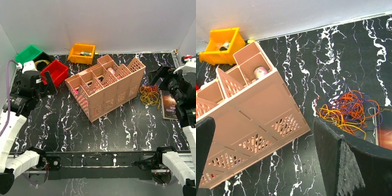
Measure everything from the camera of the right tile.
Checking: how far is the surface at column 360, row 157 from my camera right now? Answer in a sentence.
The estimated depth of the surface at column 360, row 157 from the camera is 0.075 meters.
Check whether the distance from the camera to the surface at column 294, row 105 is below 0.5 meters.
Yes
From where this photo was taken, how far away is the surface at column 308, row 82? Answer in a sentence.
The image puts the surface at column 308, row 82 at a depth of 0.547 meters.
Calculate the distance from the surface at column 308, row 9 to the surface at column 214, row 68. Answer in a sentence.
The distance of the surface at column 308, row 9 from the surface at column 214, row 68 is about 0.415 meters.
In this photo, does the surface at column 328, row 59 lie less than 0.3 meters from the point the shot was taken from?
No
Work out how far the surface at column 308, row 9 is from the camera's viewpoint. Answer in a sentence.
The distance between the lens and the surface at column 308, row 9 is 0.599 meters.
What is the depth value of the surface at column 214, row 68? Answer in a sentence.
From where the picture was taken, the surface at column 214, row 68 is about 0.684 meters away.
